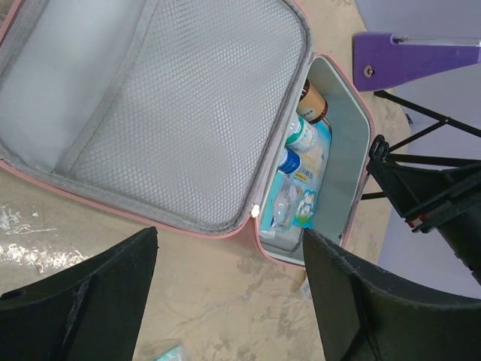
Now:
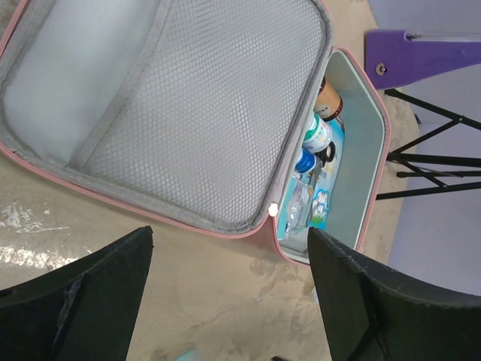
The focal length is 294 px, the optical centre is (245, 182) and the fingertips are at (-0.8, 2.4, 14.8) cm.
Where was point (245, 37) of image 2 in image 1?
[226, 46]
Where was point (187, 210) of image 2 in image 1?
[170, 212]
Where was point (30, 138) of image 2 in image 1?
[17, 145]
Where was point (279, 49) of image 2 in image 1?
[260, 56]
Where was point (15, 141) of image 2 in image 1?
[3, 149]
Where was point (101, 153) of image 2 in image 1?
[86, 159]
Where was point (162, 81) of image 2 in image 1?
[143, 91]
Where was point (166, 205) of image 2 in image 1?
[149, 207]
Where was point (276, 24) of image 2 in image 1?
[256, 33]
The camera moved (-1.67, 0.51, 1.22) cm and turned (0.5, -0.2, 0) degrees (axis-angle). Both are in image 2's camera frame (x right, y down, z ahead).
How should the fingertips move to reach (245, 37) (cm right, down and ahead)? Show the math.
In image 1: (226, 46)
Lens distortion: small
Corrected for the turn = (226, 46) rotated by (-0.5, 0.2, 0) degrees = (227, 49)
Shift in x = 227 - 245 = -18 px
Pixels from centre = 227 - 245 = -18 px
Depth = (focal length * move right - pixels from centre * move ahead) / shift = (294 * (-1.67) - (-18) * 1.22) / (-18) = (-490.98 - (-21.96)) / (-18) = -469.02 / (-18) = 26.1 cm
Right of the camera = (x - centre x) * depth / focal length = (245 - 245) * 26.1 / 294 = 0.0 cm
Down from the camera = (y - centre y) * depth / focal length = (37 - 182) * 26.1 / 294 = -12.9 cm
Offset = (right, down, depth) - fingertips = (0.0, -12.9, 26.1) - (-0.8, 2.4, 14.8) = (0.8, -15.3, 11.3) cm
Between the fingers? no
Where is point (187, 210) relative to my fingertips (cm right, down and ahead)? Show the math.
In image 1: (170, 212)
Lens distortion: small
Corrected for the turn = (170, 212) rotated by (-0.5, 0.2, 0) degrees = (171, 215)
Shift in x = 171 - 187 = -16 px
Pixels from centre = 171 - 245 = -74 px
Depth = (focal length * move right - pixels from centre * move ahead) / shift = (294 * (-1.67) - (-74) * 1.22) / (-16) = (-490.98 - (-90.28)) / (-16) = -400.7 / (-16) = 25.0 cm
Right of the camera = (x - centre x) * depth / focal length = (187 - 245) * 25.0 / 294 = -4.9 cm
Down from the camera = (y - centre y) * depth / focal length = (210 - 182) * 25.0 / 294 = 2.4 cm
Offset = (right, down, depth) - fingertips = (-4.9, 2.4, 25.0) - (-0.8, 2.4, 14.8) = (-4.1, 0.0, 10.2) cm
Between the fingers? no
